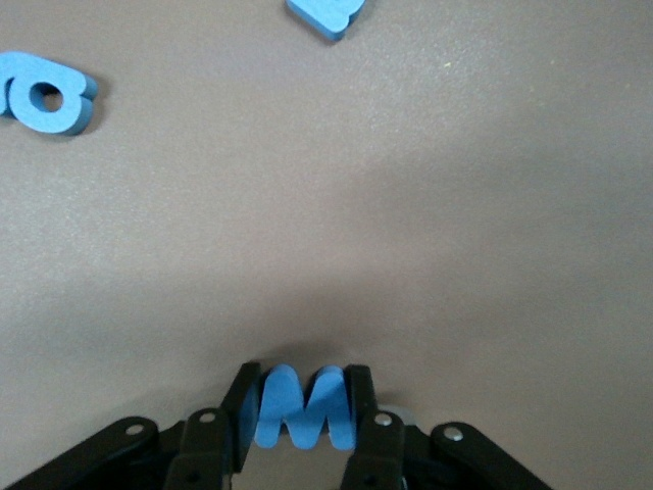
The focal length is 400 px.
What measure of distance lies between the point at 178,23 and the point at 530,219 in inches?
5.71

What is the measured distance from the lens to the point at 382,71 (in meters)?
0.140

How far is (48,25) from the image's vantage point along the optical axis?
0.135 metres

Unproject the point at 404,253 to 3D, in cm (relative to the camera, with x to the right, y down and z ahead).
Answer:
(2.8, 0.2, 14.9)

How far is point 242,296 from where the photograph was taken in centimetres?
15.0

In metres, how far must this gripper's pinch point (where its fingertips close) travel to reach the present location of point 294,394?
0.022

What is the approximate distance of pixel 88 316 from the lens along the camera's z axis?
0.149 m

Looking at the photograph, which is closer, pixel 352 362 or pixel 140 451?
pixel 140 451

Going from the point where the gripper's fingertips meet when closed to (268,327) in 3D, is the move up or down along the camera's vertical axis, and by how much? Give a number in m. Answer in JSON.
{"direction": "up", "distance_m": 0.032}

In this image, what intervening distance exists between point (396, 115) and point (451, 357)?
0.310ft

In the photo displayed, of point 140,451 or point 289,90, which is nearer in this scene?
point 140,451

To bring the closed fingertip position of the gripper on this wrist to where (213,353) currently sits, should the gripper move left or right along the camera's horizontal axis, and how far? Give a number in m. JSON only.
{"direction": "left", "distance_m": 0.034}

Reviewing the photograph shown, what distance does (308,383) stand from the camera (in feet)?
0.508

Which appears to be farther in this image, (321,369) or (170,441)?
(321,369)

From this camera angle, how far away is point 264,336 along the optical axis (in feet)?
0.498

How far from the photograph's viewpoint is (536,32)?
0.457 feet

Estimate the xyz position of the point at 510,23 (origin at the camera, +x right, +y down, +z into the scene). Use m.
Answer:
(0.064, -0.080, 0.139)

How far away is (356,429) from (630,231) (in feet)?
0.416

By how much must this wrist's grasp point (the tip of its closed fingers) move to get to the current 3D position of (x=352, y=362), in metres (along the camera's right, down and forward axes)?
(0.019, -0.018, -0.010)

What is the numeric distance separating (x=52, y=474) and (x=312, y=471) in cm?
9.5

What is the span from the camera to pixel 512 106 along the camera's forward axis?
143mm

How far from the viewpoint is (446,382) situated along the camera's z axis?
0.513 feet

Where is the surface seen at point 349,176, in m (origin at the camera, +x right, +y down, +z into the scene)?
(0.007, -0.027, 0.145)

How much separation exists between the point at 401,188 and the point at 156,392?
0.403ft

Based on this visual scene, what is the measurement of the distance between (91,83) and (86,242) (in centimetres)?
5.6
